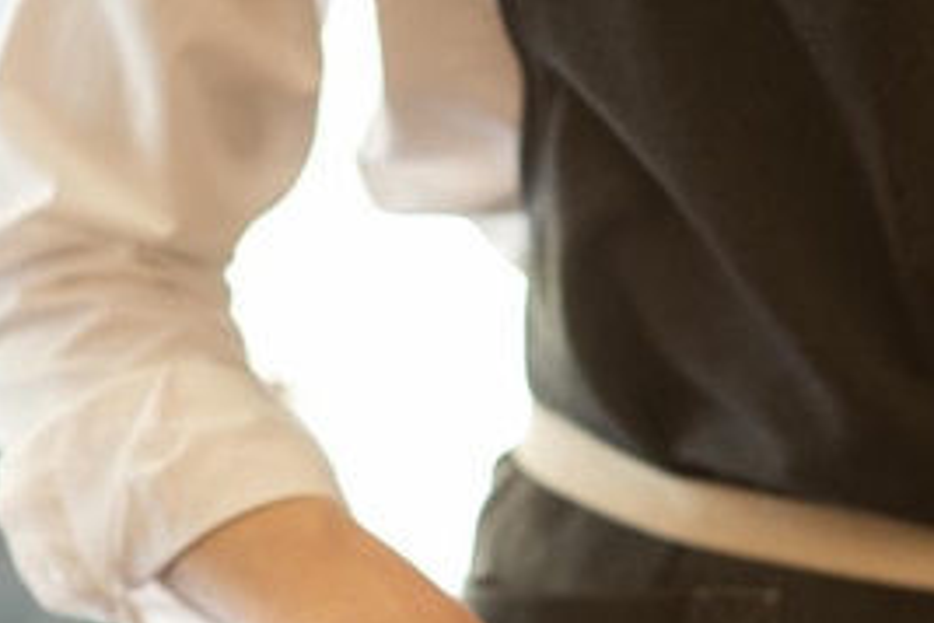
Q: how far between the spot at <274, 617> and the shirt cuff at <152, 502>
Use a full sentence.
A: Taking depth into account, the spot at <274, 617> and the shirt cuff at <152, 502> are 8 cm apart.
Q: how far between the spot at <40, 225> and the spot at <50, 383>
Use a full sentence.
A: Taking depth into account, the spot at <40, 225> and the spot at <50, 383> are 7 cm apart.
Q: what is distance of the spot at <274, 617> to the camera
Use a full sentence.
A: The spot at <274, 617> has a depth from the camera of 206 cm.
